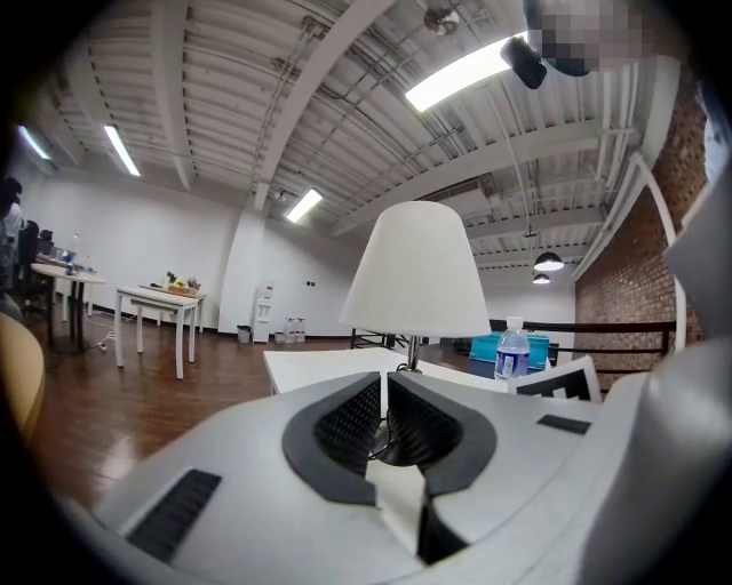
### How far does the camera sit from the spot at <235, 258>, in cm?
Approximately 255 cm.

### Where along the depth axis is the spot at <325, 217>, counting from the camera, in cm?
Its depth is about 369 cm.

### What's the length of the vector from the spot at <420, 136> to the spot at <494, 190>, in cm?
I'd say 133 cm.

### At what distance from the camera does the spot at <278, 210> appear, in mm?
Somewhere near 3128 mm.

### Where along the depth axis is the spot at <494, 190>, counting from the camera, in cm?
201 cm from the camera.

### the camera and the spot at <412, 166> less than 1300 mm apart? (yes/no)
No.

